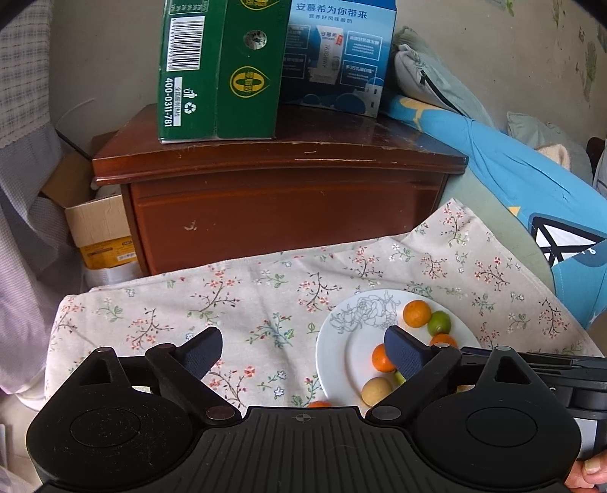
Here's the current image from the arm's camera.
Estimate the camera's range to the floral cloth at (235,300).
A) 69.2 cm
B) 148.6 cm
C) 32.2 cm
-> C
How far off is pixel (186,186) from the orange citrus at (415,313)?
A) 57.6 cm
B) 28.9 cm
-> B
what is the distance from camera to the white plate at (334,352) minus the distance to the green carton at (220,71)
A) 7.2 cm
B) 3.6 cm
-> A
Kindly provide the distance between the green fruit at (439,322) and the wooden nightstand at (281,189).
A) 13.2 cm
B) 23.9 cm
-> B
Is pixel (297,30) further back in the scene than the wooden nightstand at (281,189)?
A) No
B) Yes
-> B
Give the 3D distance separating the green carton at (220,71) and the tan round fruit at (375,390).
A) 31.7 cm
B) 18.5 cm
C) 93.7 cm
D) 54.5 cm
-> A
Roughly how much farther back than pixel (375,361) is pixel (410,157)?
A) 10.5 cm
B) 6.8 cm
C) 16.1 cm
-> B
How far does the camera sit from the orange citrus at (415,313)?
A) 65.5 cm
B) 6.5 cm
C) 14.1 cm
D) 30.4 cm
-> D
